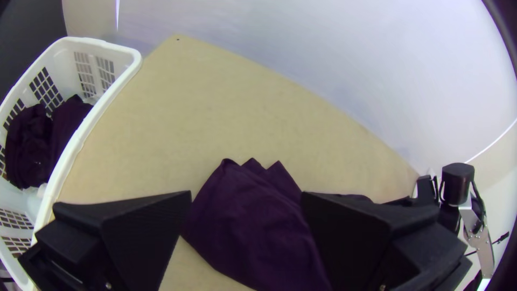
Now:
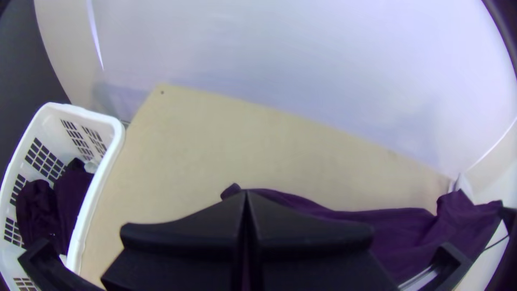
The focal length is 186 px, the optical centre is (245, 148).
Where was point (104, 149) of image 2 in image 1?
[112, 80]
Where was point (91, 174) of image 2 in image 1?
[91, 105]
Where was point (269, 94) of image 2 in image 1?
[262, 63]
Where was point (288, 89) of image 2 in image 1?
[280, 61]
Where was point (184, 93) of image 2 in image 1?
[196, 44]
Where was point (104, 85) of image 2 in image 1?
[113, 37]
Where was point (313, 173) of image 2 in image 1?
[292, 118]
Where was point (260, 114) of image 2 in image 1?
[255, 70]
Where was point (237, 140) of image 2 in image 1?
[234, 82]
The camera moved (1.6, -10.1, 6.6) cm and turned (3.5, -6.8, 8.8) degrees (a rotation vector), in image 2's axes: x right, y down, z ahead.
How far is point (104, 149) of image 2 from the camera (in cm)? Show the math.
Match in image 1: (112, 80)
Lens distortion: too large to triangulate
Estimated depth ≈ 35.3 cm
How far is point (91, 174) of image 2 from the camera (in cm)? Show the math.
Match in image 1: (91, 105)
Lens distortion: too large to triangulate
Estimated depth ≈ 36.7 cm
